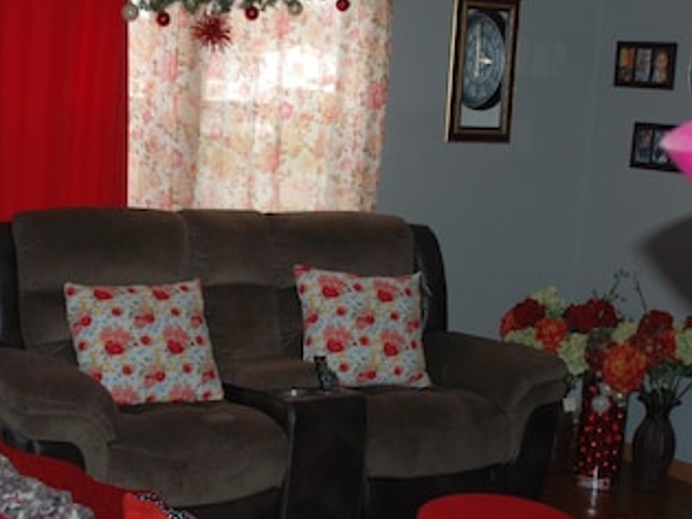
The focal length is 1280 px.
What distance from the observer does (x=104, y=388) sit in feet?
12.8

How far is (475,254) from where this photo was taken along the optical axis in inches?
233

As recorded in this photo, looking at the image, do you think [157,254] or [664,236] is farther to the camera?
[664,236]

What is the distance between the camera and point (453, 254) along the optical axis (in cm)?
585

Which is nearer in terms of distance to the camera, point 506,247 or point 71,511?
point 71,511

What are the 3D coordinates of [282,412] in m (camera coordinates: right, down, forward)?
(-0.21, 0.49, 4.12)

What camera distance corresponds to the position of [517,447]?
460cm

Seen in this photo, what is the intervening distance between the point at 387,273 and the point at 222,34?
114cm

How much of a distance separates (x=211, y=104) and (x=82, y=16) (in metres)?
0.66

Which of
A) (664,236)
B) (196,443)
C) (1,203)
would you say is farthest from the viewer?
(664,236)

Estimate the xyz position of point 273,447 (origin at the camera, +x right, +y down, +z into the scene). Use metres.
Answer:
(-0.23, 0.60, 4.04)

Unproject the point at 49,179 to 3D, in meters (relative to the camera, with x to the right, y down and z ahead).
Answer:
(-1.11, -0.30, 4.73)

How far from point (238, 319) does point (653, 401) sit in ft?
5.87

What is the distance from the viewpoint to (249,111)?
5.19 m

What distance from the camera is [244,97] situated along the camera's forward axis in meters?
5.17

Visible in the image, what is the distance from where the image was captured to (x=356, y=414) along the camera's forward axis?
13.8 ft

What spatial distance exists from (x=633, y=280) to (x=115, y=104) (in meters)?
2.54

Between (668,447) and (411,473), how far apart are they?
1.42m

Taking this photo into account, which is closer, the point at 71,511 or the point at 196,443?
the point at 71,511

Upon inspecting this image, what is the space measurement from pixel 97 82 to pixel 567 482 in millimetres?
2492

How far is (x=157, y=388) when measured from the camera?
4.19 metres

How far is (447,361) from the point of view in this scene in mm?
4872

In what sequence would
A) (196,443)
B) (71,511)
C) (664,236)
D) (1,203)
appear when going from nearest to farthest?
(71,511)
(196,443)
(1,203)
(664,236)
